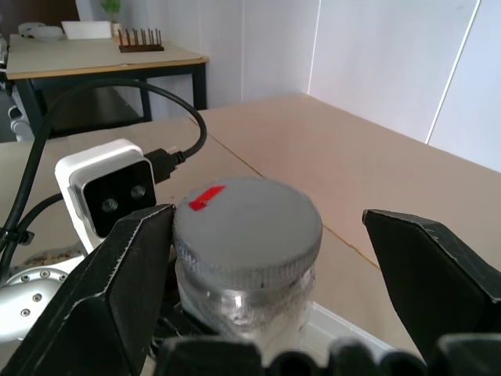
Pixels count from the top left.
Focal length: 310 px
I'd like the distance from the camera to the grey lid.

~94 mm

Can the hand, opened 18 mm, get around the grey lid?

Nope

